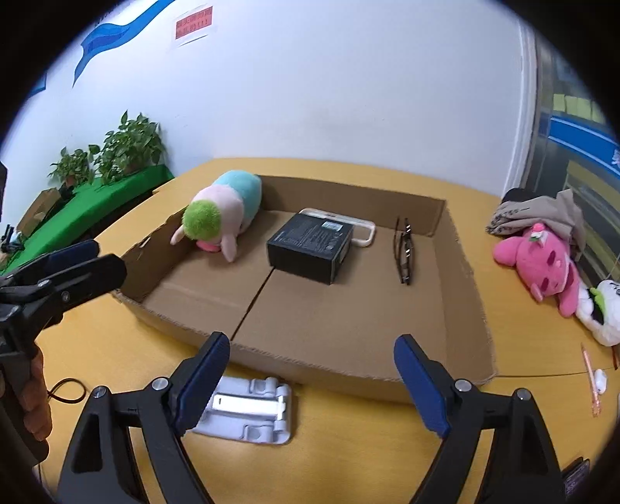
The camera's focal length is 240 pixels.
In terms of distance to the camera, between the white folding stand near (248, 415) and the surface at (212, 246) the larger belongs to the surface at (212, 246).
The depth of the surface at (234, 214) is 0.351 metres.
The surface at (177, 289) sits 0.315 metres from the camera.
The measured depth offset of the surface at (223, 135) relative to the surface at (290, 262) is 0.571 metres.
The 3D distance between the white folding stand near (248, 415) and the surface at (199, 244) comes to 0.290 metres.
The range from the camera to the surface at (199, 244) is 0.371 metres.
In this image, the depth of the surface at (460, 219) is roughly 0.529 metres.
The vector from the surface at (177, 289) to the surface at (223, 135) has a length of 0.885 metres.
